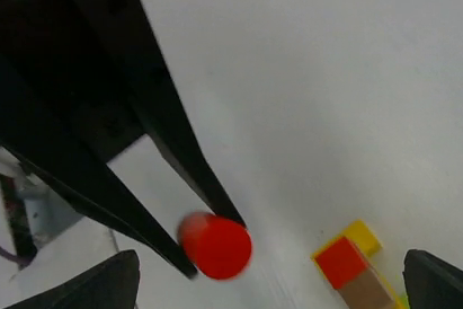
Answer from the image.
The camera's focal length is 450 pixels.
Suppose the red-orange block at 340,259 is slid to the right in the camera's view while the gripper stays still. Relative to the gripper, is the red-orange block at 340,259 moving toward it or away from it? Away from it
Someone sees this photo reflected in a mirror. Which half, right or left, should they look at to find the red-orange block at 340,259? Left
